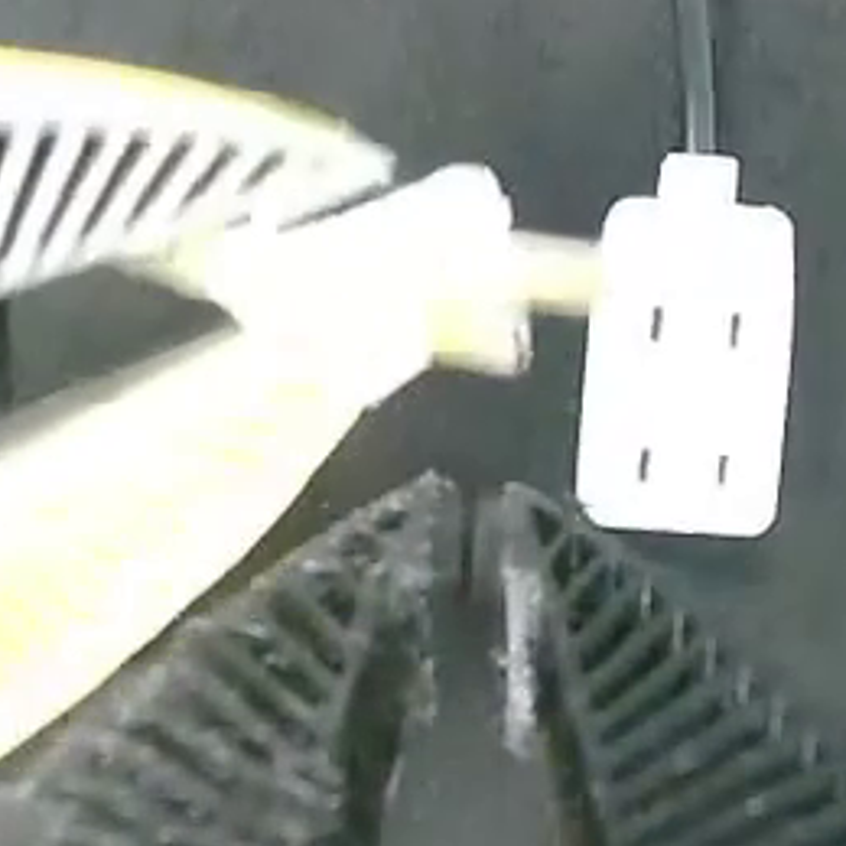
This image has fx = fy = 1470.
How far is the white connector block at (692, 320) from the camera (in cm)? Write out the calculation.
True span ≈ 5.7 cm
Endpoints: (673, 530), (708, 158)
Apparent span = √((708 − 673)² + (530 − 158)²) = 374 px
Depth = focal length × true span ÷ apparent span = 1470 × 5.7 ÷ 374 = 22.4 cm
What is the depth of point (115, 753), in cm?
9.4
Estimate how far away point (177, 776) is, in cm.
9.3
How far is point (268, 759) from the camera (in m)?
0.096
